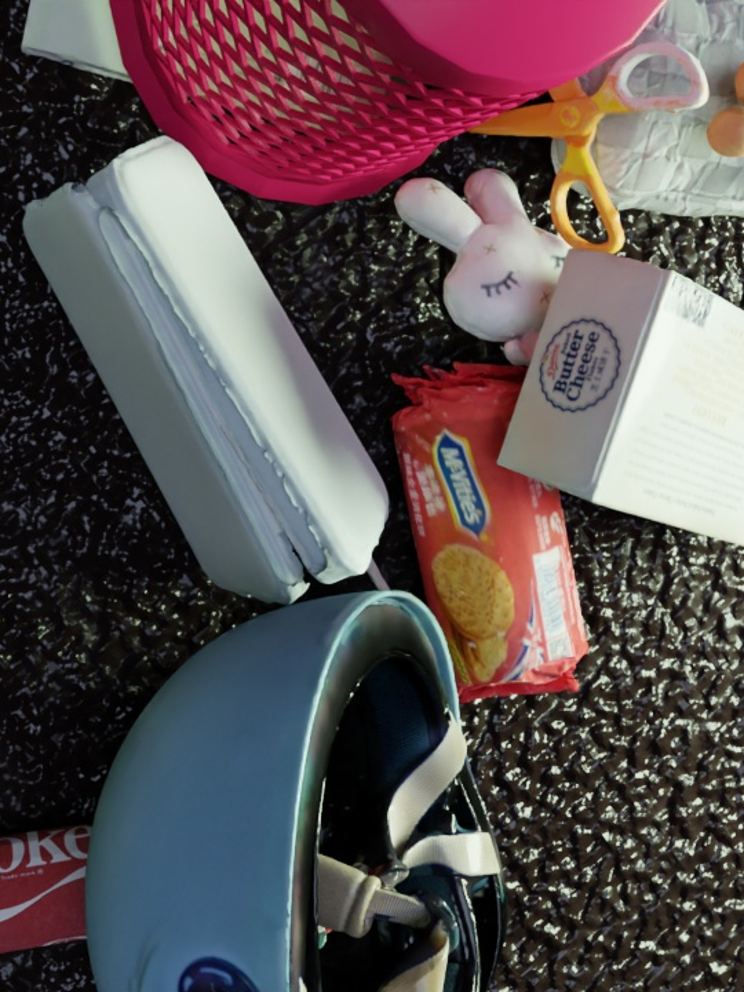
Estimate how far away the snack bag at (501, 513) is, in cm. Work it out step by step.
Opposite edges: (458, 362), (523, 693)
True span ≈ 16.8 cm
Span in the image = √((523 − 458)² + (693 − 362)²) = 337 px
Focal length ≈ 1260 px
Distance from the camera = focal length × true span ÷ span in the image = 1260 × 16.8 ÷ 337 = 62.8 cm
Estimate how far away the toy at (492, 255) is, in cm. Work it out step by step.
Opposite edges: (400, 186), (534, 344)
True span ≈ 9.9 cm
Span in the image = √((534 − 400)² + (344 − 186)²) = 207 px
Distance from the camera = focal length × true span ÷ span in the image = 1260 × 9.9 ÷ 207 = 60.3 cm
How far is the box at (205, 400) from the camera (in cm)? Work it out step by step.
Opposite edges: (107, 163), (331, 583)
True span ≈ 21.4 cm
Span in the image = √((331 − 107)² + (583 − 163)²) = 476 px
Distance from the camera = focal length × true span ÷ span in the image = 1260 × 21.4 ÷ 476 = 56.6 cm
